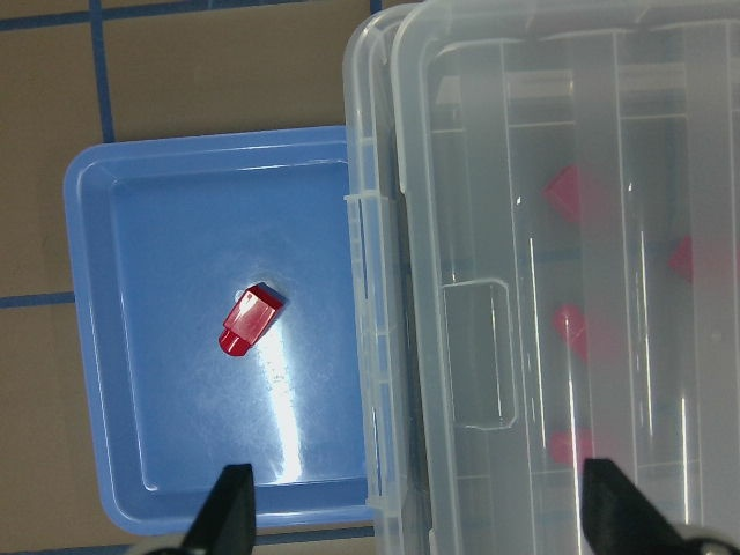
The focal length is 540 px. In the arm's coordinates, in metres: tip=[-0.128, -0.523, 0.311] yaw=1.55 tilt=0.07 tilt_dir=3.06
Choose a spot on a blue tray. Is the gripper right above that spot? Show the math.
Blue tray: at (180, 222)
Going straight down, the gripper lands at: (396, 369)
Offset right in the picture ≈ -0.179 m
Offset up in the picture ≈ 0.098 m
Picture right, in the arm's axes = (cos(yaw), sin(yaw)) = (cos(1.55), sin(1.55)) = (0.021, 1.000)
Picture up, in the arm's axes = (-sin(yaw), cos(yaw)) = (-1.000, 0.021)
Move = offset right × picture right + offset up × picture up = -0.179 × (0.021, 1.000) + 0.098 × (-1.000, 0.021) = (-0.102, -0.177) m
New position = tip + move = (-0.128, -0.523) + (-0.102, -0.177) = (-0.230, -0.700) m
Distance to move = √((-0.102)² + (-0.177)²) = 0.204 m
Lined up (within 0.02 m)? 0.204 ≥ 0.02, so no
